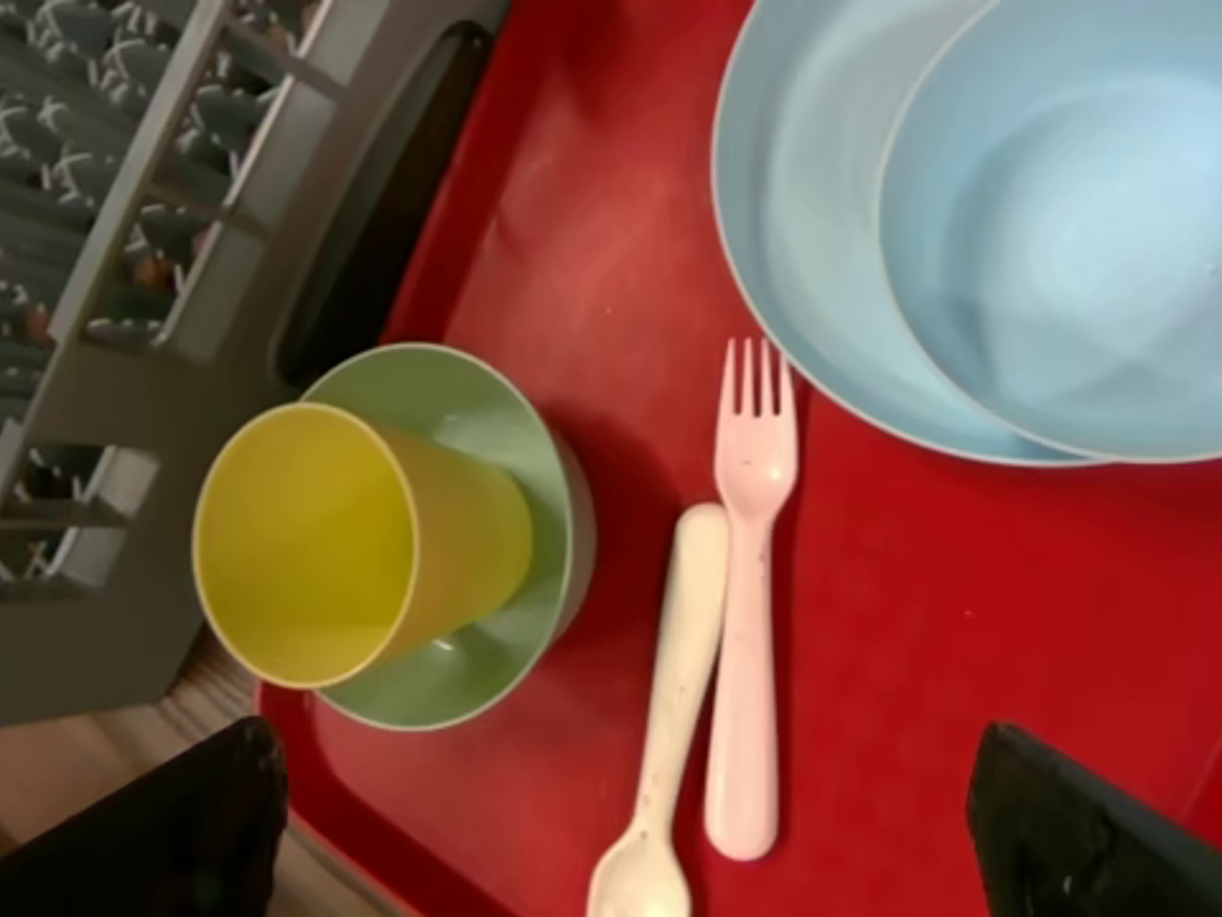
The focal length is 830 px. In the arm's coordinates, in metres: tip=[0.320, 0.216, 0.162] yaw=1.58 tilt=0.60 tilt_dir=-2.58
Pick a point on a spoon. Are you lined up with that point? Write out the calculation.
Spoon: pixel (693, 615)
Where the gripper would land if lowered vertically: (814, 612)
Error right in the image ≈ -0.036 m
Error up in the image ≈ -0.002 m
Image right, in the arm's axes = (cos(yaw), sin(yaw)) = (cos(1.58), sin(1.58)) = (-0.009, 1.000)
Image up, in the arm's axes = (-sin(yaw), cos(yaw)) = (-1.000, -0.009)
Move = error right × image right + error up × image up = -0.036 × (-0.009, 1.000) + (-0.002) × (-1.000, -0.009) = (0.002, -0.036) m
Target = tip + move = (0.320, 0.216) + (0.002, -0.036) = (0.322, 0.180) m
Length of the move = √(0.002² + (-0.036)²) = 0.036 m
Lined up (within 0.02 m)? 0.036 ≥ 0.02, so no
